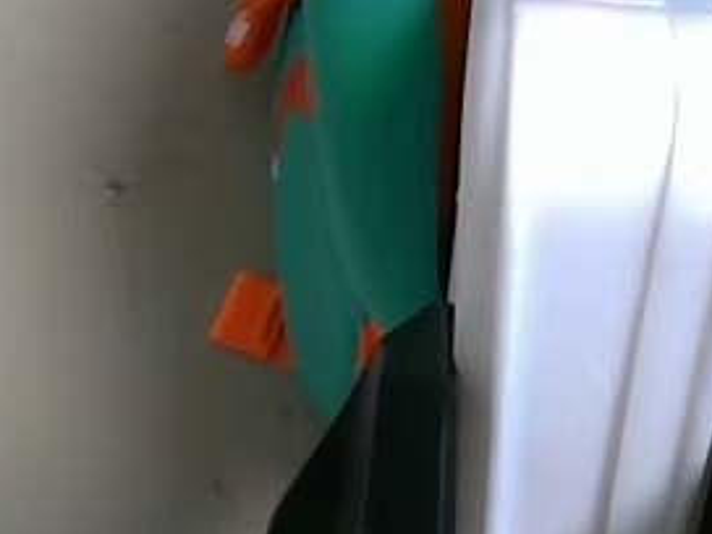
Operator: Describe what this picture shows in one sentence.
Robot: A blurry close-up shows a soft-looking teal and orange item with an orange tag against a plain beige-grey surface, with a black pointed part below it and a bright white object on the right.
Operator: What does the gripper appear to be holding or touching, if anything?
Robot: Apparently the teal and orange item
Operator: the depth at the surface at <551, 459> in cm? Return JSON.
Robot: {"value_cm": 10.9}
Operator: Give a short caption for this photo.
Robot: A teal and orange soft item with an orange tag beside a shiny white object.
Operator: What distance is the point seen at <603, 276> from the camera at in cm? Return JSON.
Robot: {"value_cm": 9.9}
